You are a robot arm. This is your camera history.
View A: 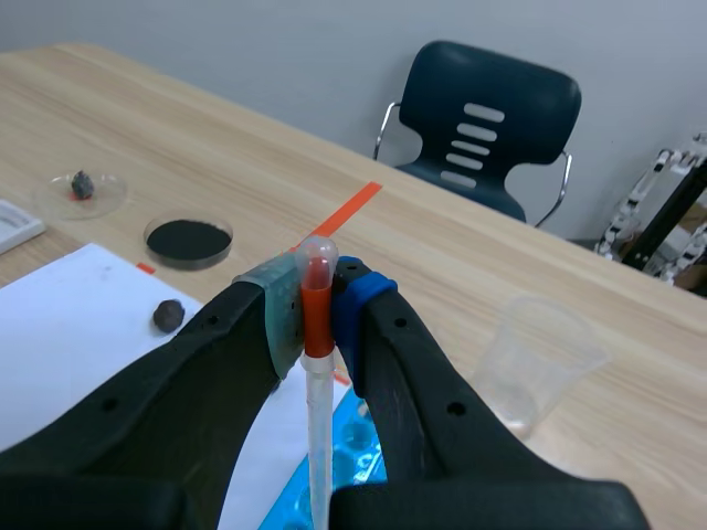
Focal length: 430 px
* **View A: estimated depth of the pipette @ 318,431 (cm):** 12.2
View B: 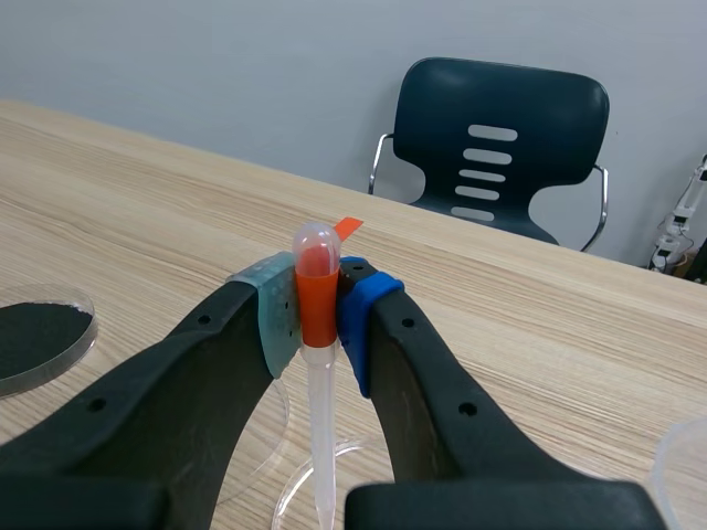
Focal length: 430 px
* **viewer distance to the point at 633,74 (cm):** 114.0
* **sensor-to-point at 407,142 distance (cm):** 97.1
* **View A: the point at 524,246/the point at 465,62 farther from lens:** point at 465,62
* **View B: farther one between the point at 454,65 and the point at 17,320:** point at 454,65
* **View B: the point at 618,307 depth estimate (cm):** 34.4
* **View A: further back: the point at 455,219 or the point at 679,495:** point at 455,219
